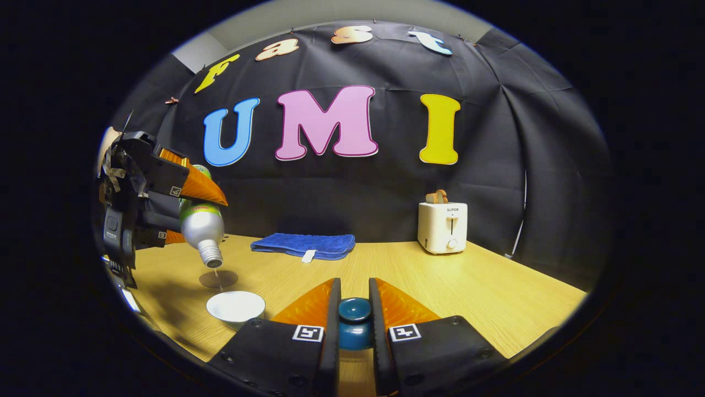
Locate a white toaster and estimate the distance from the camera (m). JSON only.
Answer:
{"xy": [443, 225], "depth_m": 0.463}

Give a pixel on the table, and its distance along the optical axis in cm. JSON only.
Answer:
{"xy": [468, 292], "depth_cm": 24.2}

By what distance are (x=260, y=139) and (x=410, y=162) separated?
2.025ft

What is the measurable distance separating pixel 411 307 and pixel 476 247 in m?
0.580

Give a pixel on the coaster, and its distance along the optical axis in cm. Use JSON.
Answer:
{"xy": [218, 278], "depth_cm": 29.8}

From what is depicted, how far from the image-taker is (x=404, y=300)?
97 millimetres

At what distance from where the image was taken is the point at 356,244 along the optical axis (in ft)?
2.317

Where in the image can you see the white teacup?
(235, 305)

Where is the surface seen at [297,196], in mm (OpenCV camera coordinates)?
(-225, -35, 685)

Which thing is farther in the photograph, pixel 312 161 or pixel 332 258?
pixel 312 161

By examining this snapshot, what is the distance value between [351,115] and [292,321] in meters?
0.684

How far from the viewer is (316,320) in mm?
75

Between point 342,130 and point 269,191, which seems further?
point 269,191

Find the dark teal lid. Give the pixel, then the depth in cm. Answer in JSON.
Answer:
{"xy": [353, 316], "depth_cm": 8.7}

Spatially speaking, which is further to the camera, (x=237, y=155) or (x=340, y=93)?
(x=237, y=155)

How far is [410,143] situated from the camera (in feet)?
1.979

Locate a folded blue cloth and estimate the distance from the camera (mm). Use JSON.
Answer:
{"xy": [303, 243], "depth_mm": 632}

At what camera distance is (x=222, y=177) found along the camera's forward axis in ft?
2.200

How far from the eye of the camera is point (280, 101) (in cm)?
58.0

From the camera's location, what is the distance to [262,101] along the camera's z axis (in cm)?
58.3

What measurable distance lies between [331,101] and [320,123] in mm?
118

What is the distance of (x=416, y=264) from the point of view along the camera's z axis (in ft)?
1.440

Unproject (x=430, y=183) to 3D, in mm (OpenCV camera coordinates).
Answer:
(302, -90, 642)
